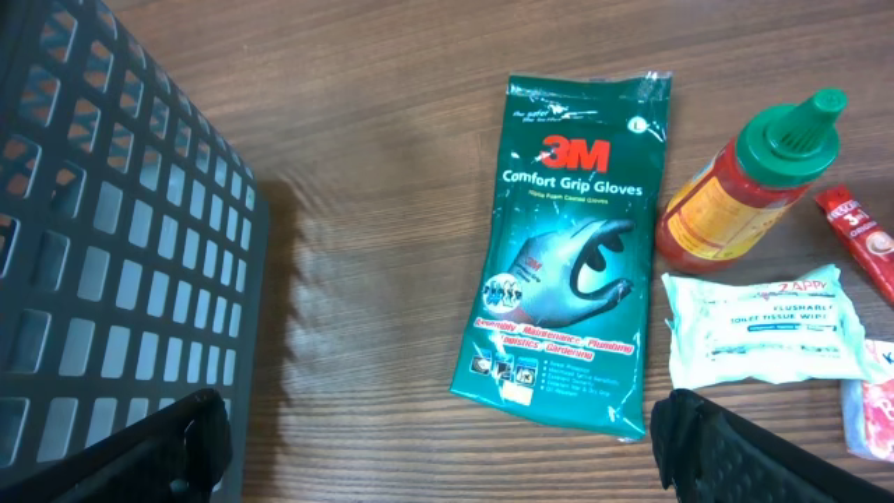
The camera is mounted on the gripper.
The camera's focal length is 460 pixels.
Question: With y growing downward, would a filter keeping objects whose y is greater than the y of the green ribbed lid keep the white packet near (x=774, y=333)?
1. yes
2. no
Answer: 1. yes

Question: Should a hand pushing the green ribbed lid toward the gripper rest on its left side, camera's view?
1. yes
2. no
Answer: 2. no

